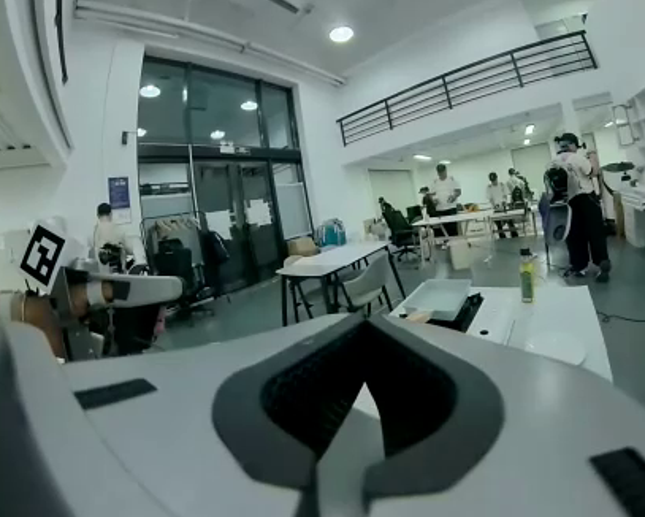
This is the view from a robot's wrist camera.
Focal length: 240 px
How far into the scene is pixel [385, 143], counting from the camera (m)?

Maybe 5.21 m.

Answer this for the image: pixel [187, 135] closer to the camera than pixel [187, 275]? Yes or no?

No.

Is it the case that pixel [390, 118] is closer to the camera than pixel [198, 203]? Yes or no?

No.

At what distance from the camera does pixel [187, 118] appear (m)?

Maybe 3.97 m.

Pixel [198, 203] from pixel [187, 135], distance (m)?

I'd say 1.34 m.

Estimate how far from the lens pixel [216, 146] is. Use m.

That's 4.31 m.

